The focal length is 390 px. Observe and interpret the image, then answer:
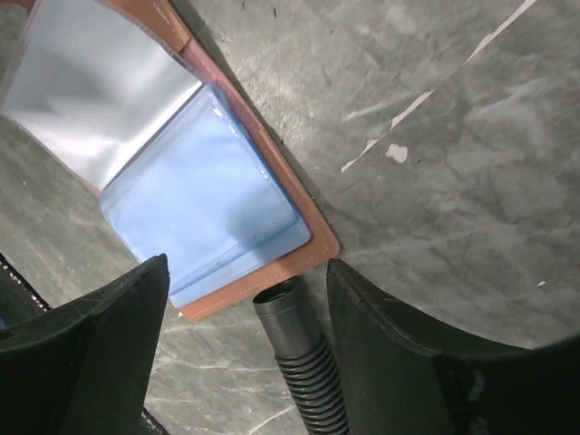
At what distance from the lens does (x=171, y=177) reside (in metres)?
0.170

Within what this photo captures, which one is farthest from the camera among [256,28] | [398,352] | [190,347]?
[190,347]

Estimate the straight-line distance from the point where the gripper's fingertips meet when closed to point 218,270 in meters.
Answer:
0.038

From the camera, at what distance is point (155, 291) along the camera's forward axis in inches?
5.05

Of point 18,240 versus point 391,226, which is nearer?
point 391,226

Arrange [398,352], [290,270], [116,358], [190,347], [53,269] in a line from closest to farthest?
[398,352] < [116,358] < [290,270] < [190,347] < [53,269]

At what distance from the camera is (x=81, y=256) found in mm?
236

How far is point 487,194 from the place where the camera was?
0.137 meters

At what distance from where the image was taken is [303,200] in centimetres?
16.0

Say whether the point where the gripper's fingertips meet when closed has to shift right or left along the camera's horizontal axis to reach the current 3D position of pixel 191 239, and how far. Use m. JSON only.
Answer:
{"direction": "left", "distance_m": 0.029}

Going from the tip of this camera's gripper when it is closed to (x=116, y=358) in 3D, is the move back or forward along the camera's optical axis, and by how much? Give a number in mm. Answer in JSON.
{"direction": "back", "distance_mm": 55}

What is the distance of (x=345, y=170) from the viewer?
0.152 m

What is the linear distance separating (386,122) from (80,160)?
0.483 ft

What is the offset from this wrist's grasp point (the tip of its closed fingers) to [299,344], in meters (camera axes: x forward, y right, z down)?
(0.018, 0.021, 0.035)

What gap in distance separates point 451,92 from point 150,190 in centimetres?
12.9

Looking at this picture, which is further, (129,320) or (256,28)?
(256,28)

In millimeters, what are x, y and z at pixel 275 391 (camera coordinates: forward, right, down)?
(219, -9, 97)

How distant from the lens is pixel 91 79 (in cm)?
16.5

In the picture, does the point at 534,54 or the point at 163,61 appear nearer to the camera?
the point at 534,54

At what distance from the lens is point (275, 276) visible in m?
0.175

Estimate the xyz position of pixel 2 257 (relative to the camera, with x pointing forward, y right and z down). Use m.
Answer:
(0.275, -0.214, 0.030)

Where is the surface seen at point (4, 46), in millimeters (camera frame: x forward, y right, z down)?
(190, -148, -88)

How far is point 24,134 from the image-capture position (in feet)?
0.695

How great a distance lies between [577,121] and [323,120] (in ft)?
0.253

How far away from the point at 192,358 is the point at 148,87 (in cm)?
15.9

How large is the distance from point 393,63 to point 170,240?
122 millimetres

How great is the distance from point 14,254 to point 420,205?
0.899ft
